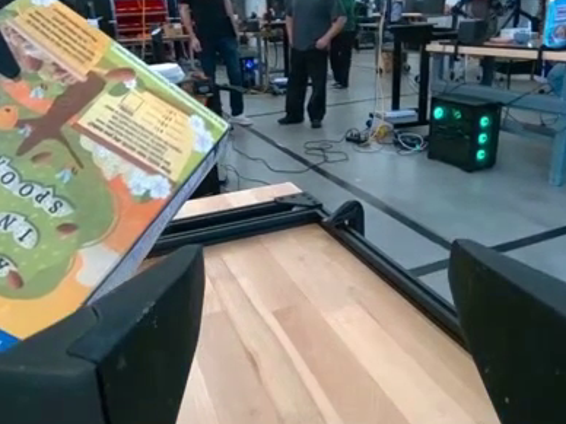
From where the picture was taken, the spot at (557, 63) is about 10 feet away.
